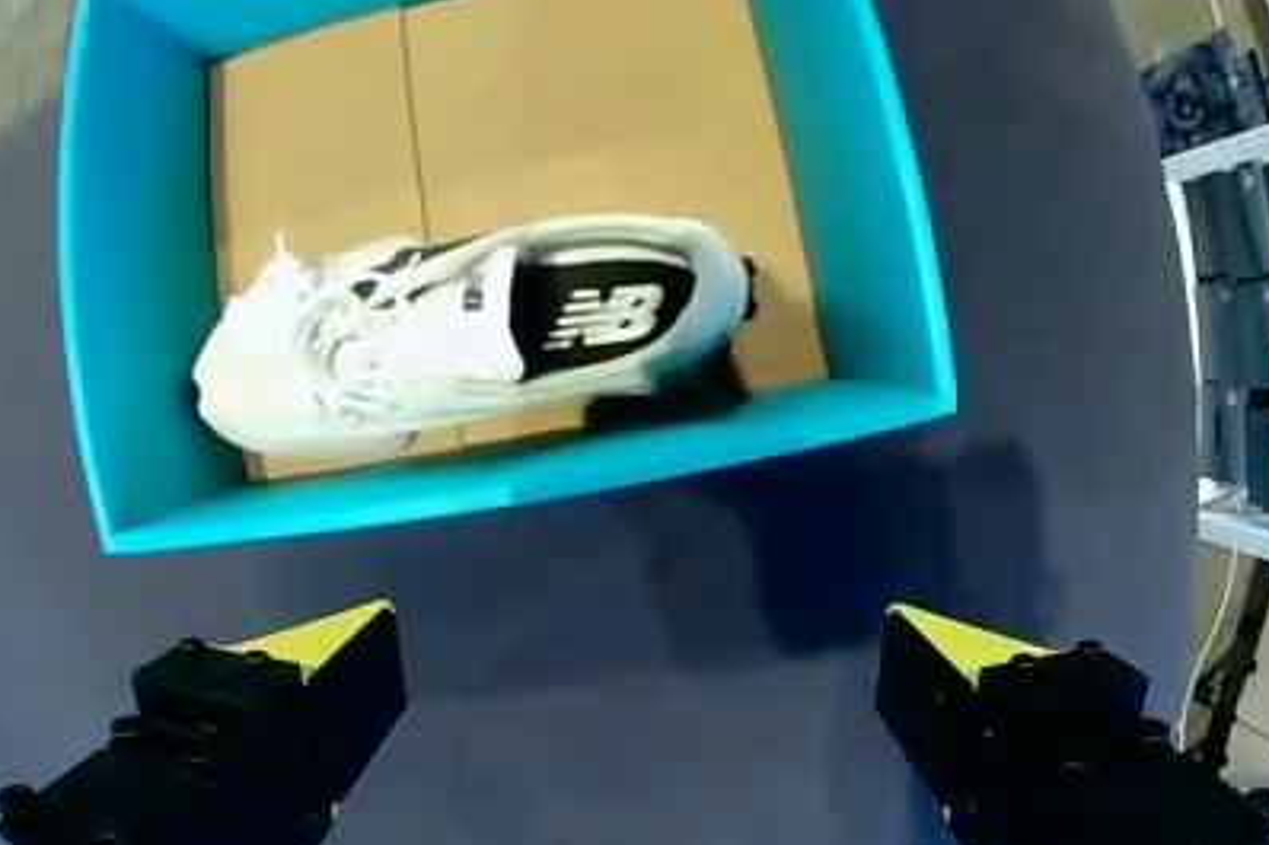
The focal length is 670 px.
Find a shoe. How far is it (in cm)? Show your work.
Location: (368, 345)
Opposite edges: (463, 241), (481, 415)
Size in the image = √((481 − 463)² + (415 − 241)²) = 175 px
Physical size ≈ 7.2 cm
Distance = focal length × physical size / size in the image = 670 × 7.2 / 175 = 27.6 cm
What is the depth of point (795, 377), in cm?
37.3
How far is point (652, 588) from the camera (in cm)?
37.5
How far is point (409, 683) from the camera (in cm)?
37.1
